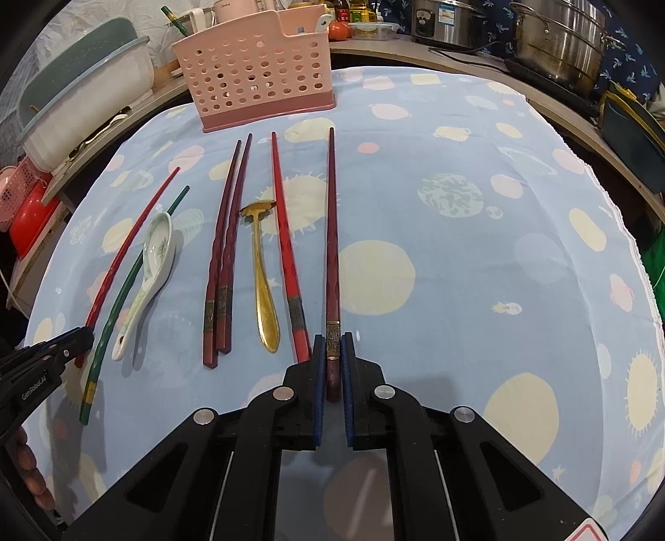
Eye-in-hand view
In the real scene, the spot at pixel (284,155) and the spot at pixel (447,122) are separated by 0.181 metres, point to point.
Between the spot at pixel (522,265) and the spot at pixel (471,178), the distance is 0.087 metres.
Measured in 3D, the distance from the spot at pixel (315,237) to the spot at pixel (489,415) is 0.146 metres.
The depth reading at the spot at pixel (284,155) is 0.218 metres.
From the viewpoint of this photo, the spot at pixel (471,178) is 0.178 metres away.
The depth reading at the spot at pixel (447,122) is 0.226 metres.
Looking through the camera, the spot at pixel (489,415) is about 0.096 metres away.
